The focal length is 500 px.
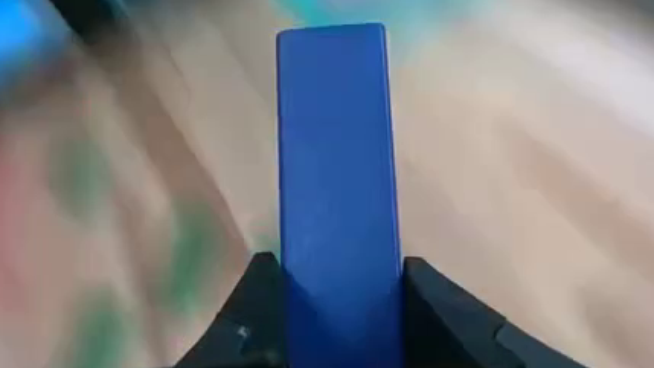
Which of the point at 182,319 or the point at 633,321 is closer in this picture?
the point at 633,321

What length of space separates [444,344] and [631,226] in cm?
24.2

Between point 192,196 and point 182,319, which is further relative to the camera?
point 192,196

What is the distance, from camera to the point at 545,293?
26.0 centimetres

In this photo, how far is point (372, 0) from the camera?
469mm

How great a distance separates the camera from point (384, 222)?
0.10 metres

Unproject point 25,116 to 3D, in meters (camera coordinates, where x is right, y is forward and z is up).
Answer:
(-0.345, 0.563, 0.077)

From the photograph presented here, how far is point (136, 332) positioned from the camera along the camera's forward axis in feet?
1.09

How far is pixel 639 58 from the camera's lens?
0.33 metres

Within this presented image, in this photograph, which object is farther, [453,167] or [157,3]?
[157,3]

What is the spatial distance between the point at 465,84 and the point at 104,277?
0.31 metres

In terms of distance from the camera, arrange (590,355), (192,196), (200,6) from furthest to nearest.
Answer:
(200,6), (192,196), (590,355)

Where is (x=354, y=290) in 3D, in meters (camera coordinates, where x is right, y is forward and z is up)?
(0.005, 0.094, -0.020)

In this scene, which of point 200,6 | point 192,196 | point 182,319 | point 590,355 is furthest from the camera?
point 200,6

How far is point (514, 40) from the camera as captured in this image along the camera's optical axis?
37.7cm

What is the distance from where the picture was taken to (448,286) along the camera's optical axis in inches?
3.58

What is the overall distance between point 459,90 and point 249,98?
18.5 centimetres

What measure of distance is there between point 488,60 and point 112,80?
1.305ft

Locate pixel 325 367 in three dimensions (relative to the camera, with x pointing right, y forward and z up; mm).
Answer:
(0, 91, -34)

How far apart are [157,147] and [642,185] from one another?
1.221 feet

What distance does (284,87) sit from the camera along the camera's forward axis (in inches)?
4.17

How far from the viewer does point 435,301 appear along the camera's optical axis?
0.272 ft

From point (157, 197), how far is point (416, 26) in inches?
10.27
